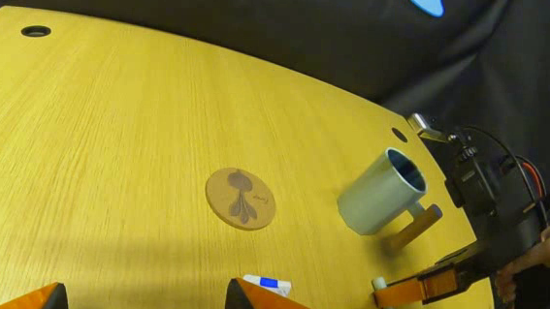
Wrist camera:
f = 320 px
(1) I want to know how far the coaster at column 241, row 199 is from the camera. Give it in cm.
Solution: 32.2 cm.
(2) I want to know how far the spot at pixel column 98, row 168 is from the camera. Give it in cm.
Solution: 25.5 cm.
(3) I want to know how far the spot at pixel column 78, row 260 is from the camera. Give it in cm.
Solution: 18.2 cm.
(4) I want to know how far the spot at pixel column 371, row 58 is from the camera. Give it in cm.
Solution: 76.1 cm.
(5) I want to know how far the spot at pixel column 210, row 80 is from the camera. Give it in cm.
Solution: 49.9 cm.
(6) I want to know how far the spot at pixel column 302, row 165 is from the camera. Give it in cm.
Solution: 44.2 cm.
